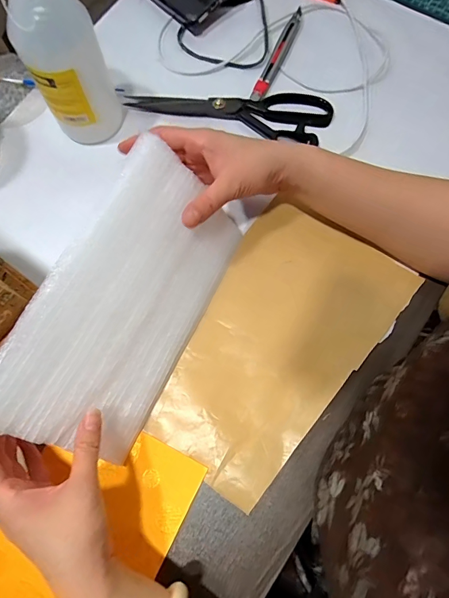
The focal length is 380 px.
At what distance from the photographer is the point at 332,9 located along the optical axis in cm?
50.9

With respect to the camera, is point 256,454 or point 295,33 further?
point 295,33

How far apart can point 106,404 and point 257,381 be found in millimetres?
147

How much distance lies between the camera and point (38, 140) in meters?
0.45

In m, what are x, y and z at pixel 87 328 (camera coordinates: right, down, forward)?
(-0.111, 0.025, 0.302)

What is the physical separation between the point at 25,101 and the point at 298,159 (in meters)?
0.35

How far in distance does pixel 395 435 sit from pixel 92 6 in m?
0.65

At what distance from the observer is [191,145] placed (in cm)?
35.4

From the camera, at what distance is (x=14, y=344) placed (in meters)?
0.27

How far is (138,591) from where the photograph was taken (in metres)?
0.27

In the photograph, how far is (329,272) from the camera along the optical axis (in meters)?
0.41

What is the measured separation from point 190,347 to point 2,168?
12.36 inches

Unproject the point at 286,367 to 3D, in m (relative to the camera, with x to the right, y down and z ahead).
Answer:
(0.063, 0.070, 0.380)

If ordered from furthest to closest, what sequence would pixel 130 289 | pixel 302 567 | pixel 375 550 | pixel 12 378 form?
pixel 302 567 > pixel 130 289 > pixel 12 378 > pixel 375 550

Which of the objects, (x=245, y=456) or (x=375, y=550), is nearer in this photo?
(x=375, y=550)

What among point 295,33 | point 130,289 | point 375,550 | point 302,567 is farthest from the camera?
point 295,33

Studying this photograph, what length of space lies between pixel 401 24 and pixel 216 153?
0.36m

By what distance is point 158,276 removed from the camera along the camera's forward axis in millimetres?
342

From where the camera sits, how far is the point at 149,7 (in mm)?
515

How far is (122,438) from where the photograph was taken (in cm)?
33.8

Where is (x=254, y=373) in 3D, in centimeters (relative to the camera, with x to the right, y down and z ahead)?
(3.1, 7.6, 37.9)

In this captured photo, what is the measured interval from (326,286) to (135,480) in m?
0.27
